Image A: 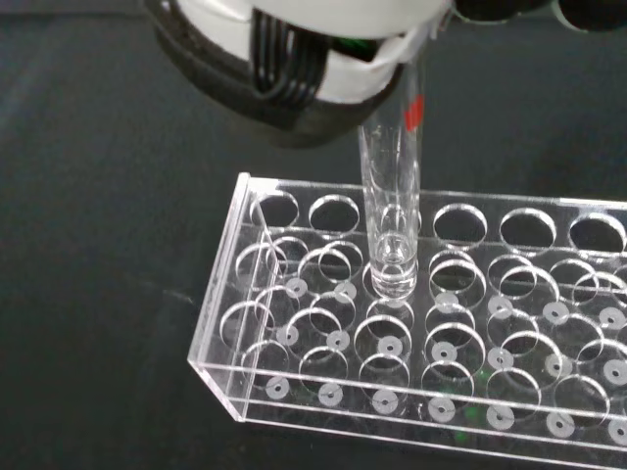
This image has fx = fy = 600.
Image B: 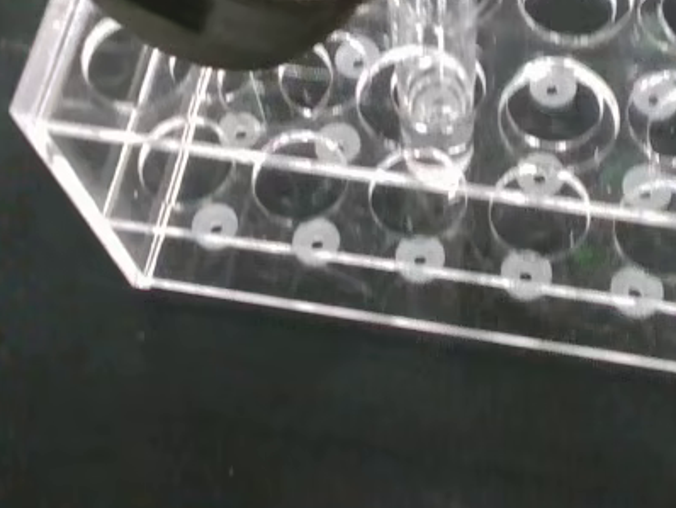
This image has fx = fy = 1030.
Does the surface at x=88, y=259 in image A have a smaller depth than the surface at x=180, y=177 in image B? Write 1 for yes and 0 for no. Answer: 0
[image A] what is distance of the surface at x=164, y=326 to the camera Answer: 0.293 meters.
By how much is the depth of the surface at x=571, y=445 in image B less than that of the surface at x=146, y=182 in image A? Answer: 0.125 meters.
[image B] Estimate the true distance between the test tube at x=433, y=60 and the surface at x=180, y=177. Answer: 0.078 meters.
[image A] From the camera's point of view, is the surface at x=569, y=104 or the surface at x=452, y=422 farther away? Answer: The surface at x=569, y=104.
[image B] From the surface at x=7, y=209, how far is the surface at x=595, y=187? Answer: 0.138 meters.
